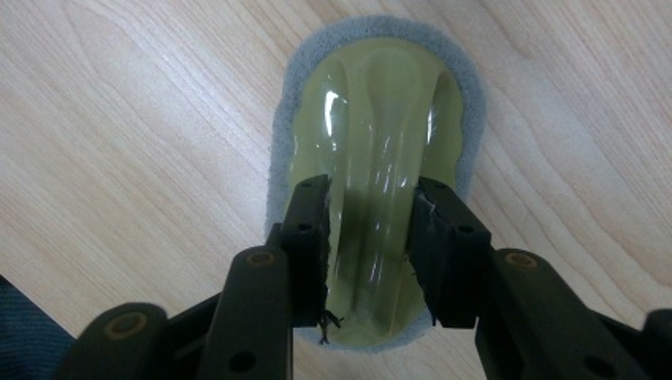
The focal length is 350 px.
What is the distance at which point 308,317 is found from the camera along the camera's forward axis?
8.1 cm

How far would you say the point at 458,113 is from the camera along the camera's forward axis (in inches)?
4.41

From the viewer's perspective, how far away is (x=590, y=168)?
5.97 inches

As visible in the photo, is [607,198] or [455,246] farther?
[607,198]

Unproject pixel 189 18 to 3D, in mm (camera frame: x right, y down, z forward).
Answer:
(-60, -72, 142)

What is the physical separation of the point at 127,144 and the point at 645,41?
22.5cm

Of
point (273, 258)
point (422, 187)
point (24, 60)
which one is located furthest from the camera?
point (24, 60)

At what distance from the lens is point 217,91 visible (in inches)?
5.87

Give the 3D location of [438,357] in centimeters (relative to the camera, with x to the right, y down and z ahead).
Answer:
(5.4, 8.6, 17.7)

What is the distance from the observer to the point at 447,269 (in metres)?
0.077

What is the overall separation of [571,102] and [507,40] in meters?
0.038

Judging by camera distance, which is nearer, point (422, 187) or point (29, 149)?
point (422, 187)

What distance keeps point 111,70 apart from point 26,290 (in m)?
0.123

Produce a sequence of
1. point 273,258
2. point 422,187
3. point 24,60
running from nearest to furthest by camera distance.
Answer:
point 273,258 < point 422,187 < point 24,60

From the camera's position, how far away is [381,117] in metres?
0.093

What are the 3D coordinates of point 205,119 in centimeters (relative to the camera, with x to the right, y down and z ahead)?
(-5.7, -3.2, 15.2)

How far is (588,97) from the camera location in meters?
0.144

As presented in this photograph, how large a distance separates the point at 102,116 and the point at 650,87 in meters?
0.237

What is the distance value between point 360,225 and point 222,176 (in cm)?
8.7

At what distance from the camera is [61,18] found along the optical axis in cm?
14.4

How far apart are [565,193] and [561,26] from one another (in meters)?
0.071

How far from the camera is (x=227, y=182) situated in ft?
0.520

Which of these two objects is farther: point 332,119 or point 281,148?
point 281,148
